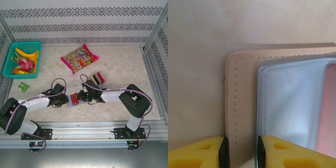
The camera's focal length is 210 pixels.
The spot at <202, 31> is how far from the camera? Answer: 7.7 cm
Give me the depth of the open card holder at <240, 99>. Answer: 9.0 cm
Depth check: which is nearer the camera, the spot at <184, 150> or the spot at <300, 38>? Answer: the spot at <184, 150>
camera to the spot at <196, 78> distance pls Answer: 8.1 cm
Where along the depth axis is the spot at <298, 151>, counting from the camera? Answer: 7.6 cm
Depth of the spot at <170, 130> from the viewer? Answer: 8.3 cm
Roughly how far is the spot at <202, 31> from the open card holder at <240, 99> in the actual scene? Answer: 3.2 cm
